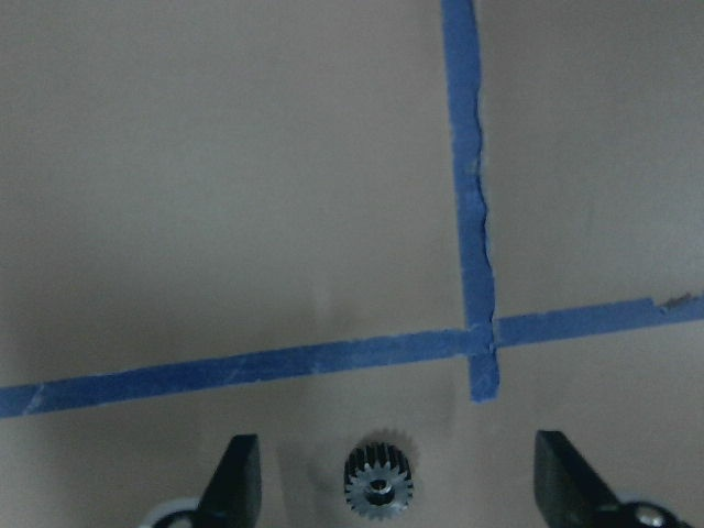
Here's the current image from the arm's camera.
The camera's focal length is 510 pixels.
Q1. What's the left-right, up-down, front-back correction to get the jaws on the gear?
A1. The gear is 0.5 centimetres to the left, 0.8 centimetres down and 0.2 centimetres forward.

